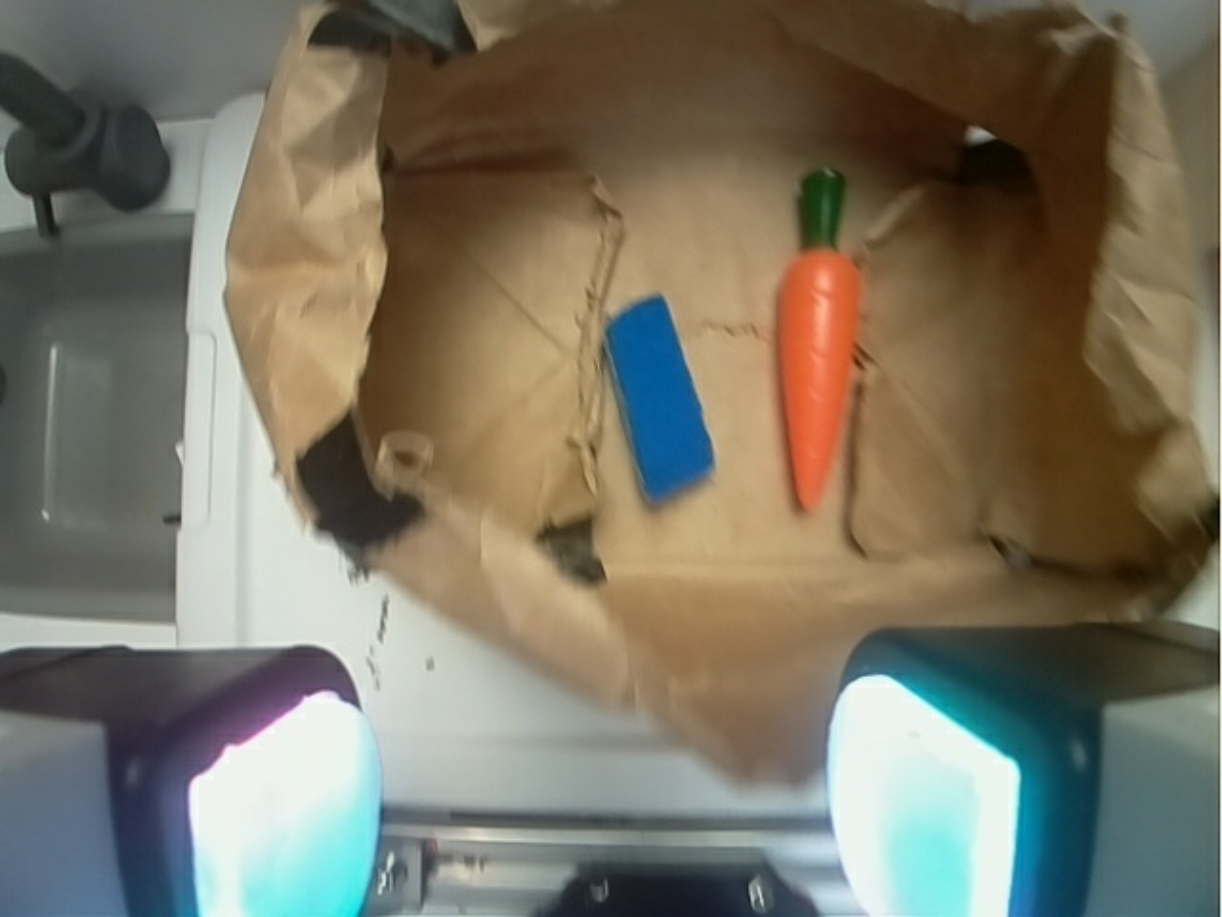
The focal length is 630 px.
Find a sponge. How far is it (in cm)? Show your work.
Pixel: (659, 398)
Endpoints: (633, 305), (683, 492)
Span in the image = sqrt((683 - 633)^2 + (492 - 305)^2) = 194 px
True span ≈ 7.1 cm
Distance = focal length * true span / span in the image = 630 * 7.1 / 194 = 23.1 cm
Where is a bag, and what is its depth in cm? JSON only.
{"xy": [1070, 230], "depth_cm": 18.8}
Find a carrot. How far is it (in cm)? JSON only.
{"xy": [818, 373], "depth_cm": 23.3}
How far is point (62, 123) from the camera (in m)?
0.23
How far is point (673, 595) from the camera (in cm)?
23.7
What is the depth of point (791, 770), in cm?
11.8
